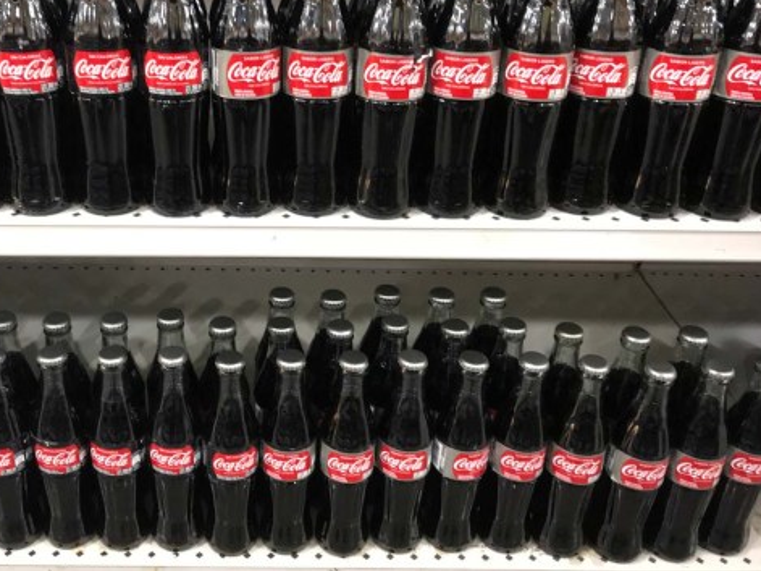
Prompt: i need the depth for the bottle label at (677, 76)
Answer in inches. Digits only.
Response: 41.0

